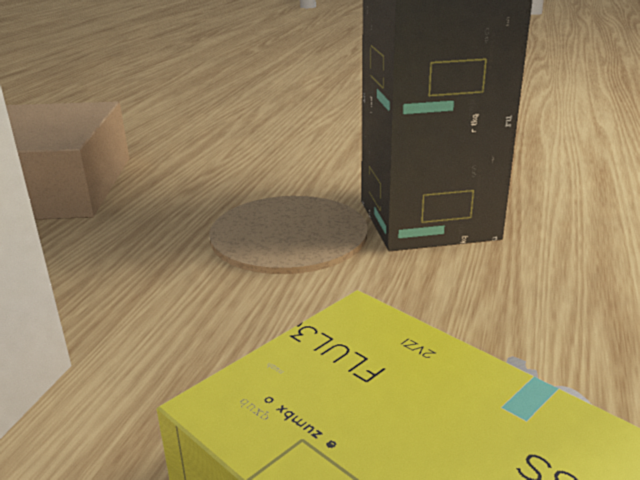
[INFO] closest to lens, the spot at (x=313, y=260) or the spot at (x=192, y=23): The spot at (x=313, y=260)
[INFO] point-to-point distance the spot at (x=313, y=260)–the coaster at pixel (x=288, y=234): 3.4 centimeters
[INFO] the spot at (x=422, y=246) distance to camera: 36.3 centimeters
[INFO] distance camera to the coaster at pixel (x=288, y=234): 37.4 centimeters
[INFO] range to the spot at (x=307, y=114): 59.0 centimeters
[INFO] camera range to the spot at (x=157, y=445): 23.8 centimeters
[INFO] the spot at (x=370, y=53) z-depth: 35.6 centimeters
